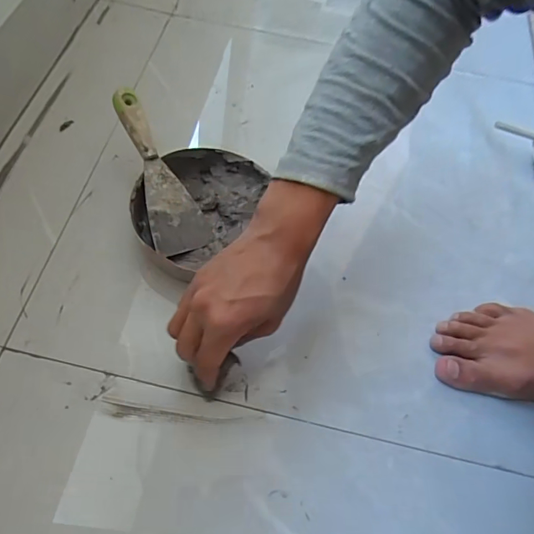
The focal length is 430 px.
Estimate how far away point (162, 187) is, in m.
0.475
